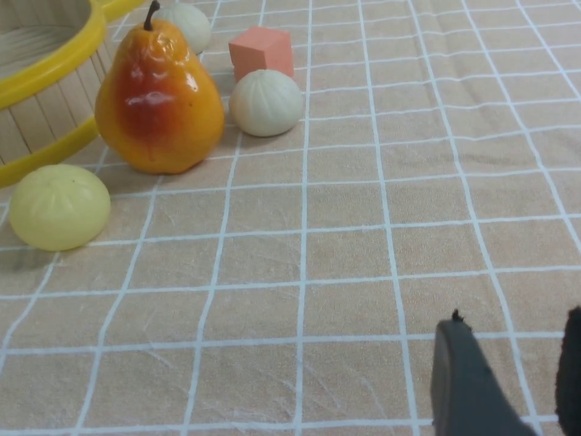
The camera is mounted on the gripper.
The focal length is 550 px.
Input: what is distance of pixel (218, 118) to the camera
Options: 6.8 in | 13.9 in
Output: 13.9 in
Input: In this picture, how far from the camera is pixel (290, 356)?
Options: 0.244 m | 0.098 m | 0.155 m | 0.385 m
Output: 0.244 m
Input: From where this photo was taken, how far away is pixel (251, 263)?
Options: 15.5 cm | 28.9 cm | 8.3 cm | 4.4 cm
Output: 28.9 cm
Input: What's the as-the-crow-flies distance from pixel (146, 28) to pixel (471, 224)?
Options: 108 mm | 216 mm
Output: 216 mm
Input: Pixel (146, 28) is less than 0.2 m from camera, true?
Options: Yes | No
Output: No
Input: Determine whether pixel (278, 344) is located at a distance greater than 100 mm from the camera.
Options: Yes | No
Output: Yes
